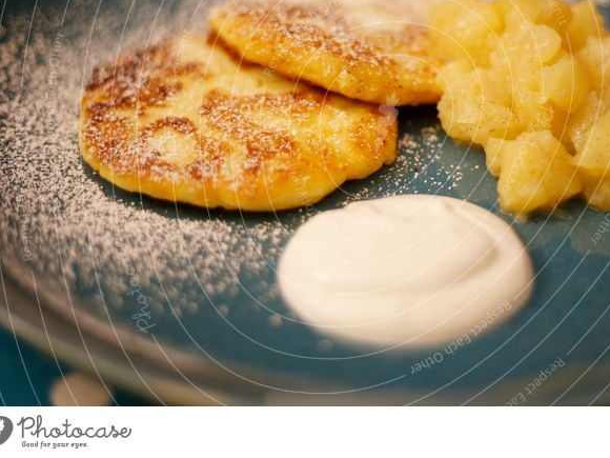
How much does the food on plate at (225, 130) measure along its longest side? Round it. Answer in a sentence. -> Based on the photo, the length of the food on plate at (225, 130) is estimated at 9cm.
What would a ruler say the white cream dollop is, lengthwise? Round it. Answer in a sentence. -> Measured along its longest side, the white cream dollop is about 7cm.
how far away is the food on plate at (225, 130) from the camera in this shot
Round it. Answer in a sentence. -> Looking through the camera, the food on plate at (225, 130) is about 37cm away.
